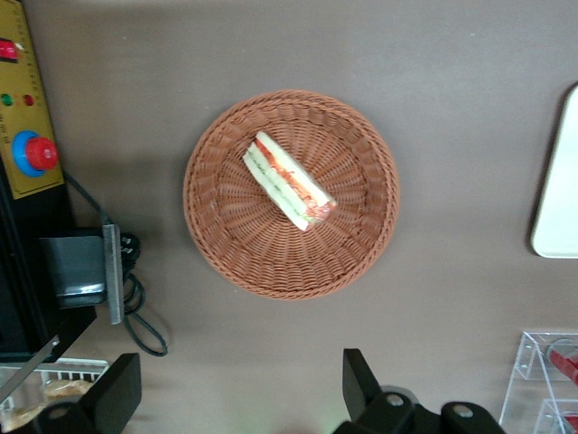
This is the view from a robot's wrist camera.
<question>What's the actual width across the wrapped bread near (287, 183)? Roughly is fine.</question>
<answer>0.05 m</answer>
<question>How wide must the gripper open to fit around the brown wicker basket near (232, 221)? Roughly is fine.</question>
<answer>0.29 m</answer>
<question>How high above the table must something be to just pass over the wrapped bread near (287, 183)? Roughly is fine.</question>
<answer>0.13 m</answer>
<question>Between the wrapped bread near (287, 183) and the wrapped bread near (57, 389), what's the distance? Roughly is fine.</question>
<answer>0.58 m</answer>
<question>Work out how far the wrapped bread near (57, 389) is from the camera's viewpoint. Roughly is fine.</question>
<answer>0.62 m</answer>
